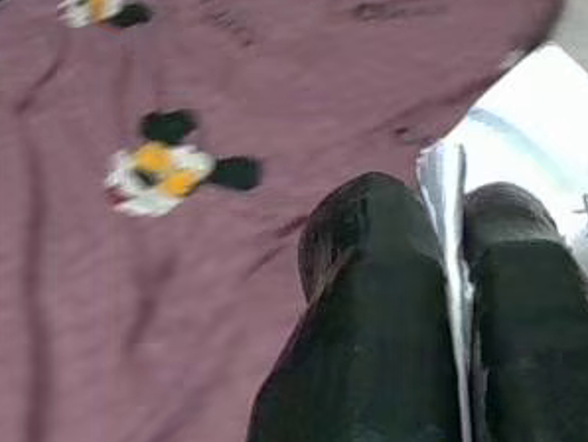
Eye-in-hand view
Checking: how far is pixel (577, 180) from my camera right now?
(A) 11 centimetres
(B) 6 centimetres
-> A
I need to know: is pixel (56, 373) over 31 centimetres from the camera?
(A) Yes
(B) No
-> A
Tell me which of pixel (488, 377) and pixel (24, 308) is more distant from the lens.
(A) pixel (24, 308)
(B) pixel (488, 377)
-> A
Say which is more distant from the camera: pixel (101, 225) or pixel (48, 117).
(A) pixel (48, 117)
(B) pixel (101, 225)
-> A
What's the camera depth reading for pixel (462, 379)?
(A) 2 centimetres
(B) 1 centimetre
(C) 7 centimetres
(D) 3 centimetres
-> C
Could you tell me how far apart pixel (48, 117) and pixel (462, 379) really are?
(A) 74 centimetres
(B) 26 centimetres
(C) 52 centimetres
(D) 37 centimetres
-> A
